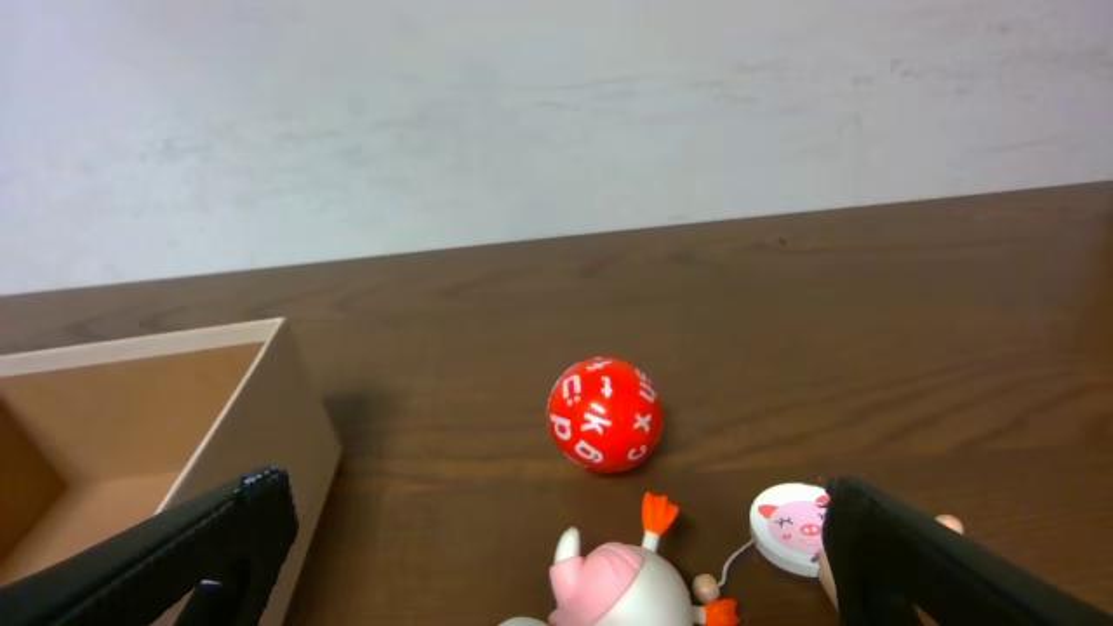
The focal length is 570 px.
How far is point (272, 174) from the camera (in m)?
0.588
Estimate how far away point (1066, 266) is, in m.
0.439
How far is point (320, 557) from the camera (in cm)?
29.5
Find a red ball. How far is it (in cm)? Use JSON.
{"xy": [604, 407], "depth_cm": 28.3}
